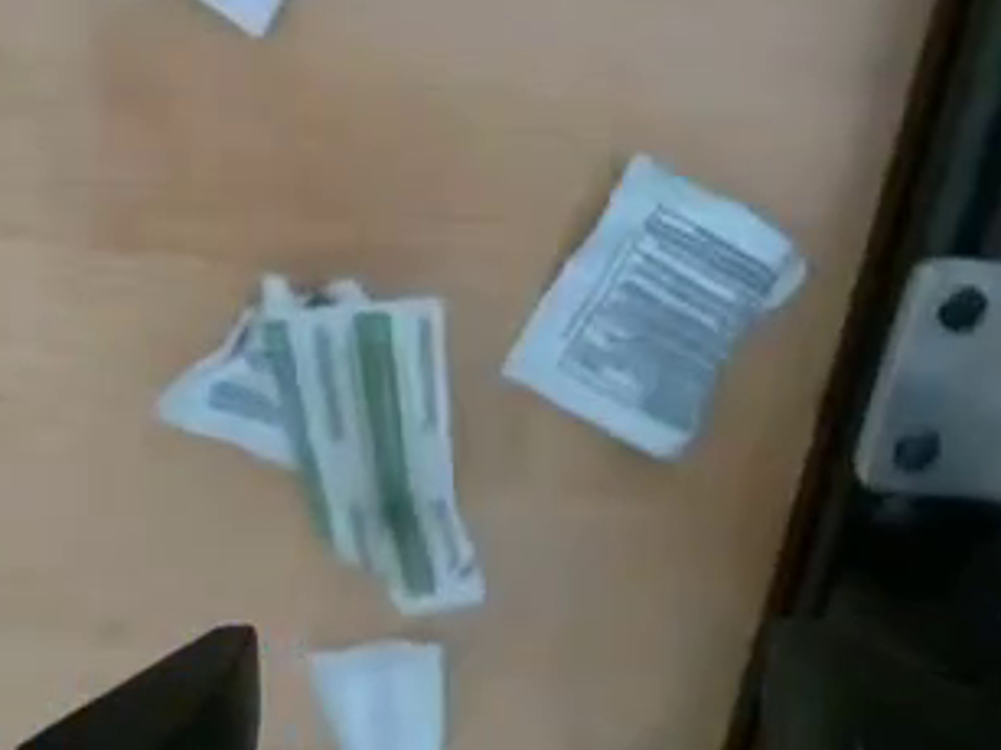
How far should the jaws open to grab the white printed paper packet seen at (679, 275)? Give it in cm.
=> roughly 4.1 centimetres
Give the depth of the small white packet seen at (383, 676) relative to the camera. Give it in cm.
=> roughly 26.7 centimetres
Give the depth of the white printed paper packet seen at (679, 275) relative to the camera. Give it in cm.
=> roughly 22.7 centimetres
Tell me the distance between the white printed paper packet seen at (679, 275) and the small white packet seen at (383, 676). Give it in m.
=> roughly 0.121 metres
